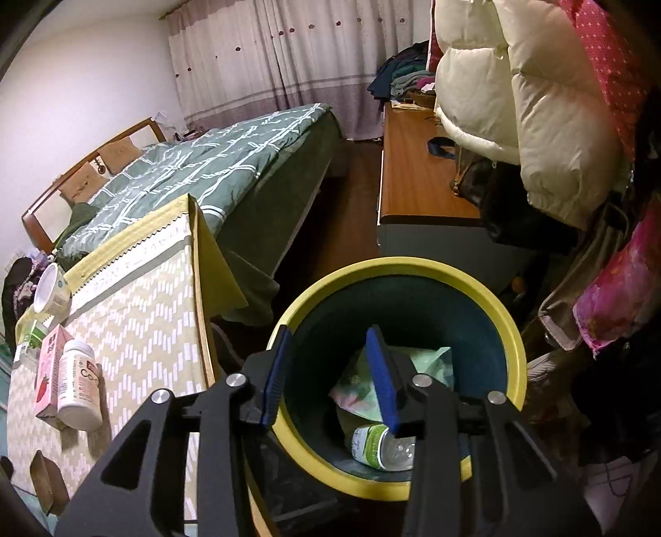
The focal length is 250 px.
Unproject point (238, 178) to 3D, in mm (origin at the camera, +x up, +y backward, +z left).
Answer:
(330, -837, 323)

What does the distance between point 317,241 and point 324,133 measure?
805mm

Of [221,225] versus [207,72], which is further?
[207,72]

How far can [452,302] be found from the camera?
0.253m

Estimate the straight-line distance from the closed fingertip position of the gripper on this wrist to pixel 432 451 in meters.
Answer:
0.087

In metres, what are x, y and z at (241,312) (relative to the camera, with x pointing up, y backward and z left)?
(-0.130, -0.736, 0.263)

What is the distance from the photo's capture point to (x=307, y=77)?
2178 millimetres

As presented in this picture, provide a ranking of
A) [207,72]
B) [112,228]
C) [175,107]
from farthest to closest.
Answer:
[175,107] > [207,72] > [112,228]

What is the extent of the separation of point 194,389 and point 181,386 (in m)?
0.015

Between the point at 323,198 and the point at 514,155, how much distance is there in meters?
1.702

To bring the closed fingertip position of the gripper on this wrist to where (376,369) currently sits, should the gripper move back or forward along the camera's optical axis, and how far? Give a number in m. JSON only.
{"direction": "back", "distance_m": 0.036}

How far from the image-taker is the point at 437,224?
521mm

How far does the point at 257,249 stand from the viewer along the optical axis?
0.875 meters

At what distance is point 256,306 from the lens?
78.0 cm

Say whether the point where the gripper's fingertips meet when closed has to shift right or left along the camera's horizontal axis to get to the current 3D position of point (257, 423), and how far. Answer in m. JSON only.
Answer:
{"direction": "left", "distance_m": 0.021}

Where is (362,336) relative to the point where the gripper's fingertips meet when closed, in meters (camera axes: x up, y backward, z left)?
(-0.047, -0.182, -0.043)

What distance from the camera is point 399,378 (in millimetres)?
79

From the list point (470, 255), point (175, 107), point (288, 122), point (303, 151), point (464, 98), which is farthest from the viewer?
point (175, 107)

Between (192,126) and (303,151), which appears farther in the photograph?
(192,126)

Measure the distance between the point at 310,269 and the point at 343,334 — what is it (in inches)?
40.91

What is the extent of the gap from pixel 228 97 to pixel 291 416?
3.386 meters

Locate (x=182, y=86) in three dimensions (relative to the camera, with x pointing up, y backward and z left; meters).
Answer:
(2.438, -2.290, 1.925)

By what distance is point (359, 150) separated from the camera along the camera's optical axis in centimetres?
242.6

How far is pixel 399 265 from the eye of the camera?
265 mm

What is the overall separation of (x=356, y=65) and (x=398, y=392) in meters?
2.913

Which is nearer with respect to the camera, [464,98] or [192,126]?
[464,98]

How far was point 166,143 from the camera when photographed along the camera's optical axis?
6.712 ft
